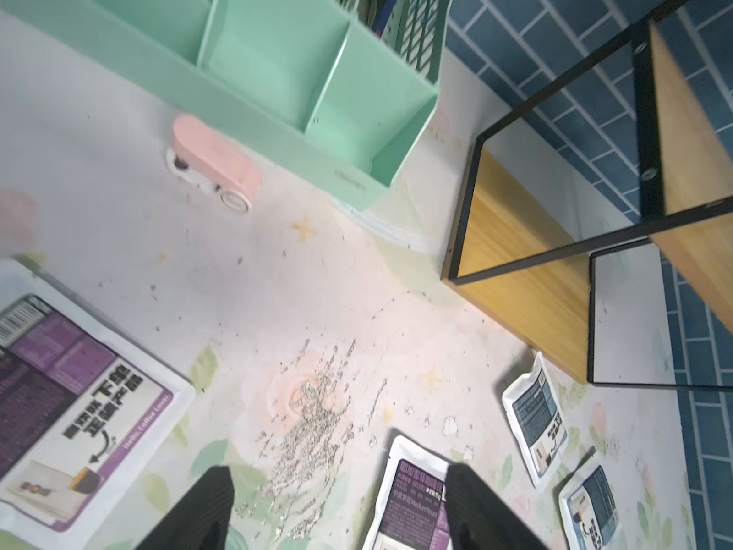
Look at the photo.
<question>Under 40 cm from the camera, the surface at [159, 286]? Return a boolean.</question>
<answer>True</answer>
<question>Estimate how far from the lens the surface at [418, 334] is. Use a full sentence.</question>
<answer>From the look of it, the surface at [418, 334] is 31.4 cm from the camera.</answer>
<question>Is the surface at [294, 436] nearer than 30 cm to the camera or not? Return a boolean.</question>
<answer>True</answer>
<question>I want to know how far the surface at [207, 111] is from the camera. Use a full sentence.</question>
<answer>The camera sees the surface at [207, 111] at a depth of 22.6 cm.</answer>
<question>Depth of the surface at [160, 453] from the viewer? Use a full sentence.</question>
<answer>Seen from the camera, the surface at [160, 453] lies at a depth of 17.4 cm.</answer>
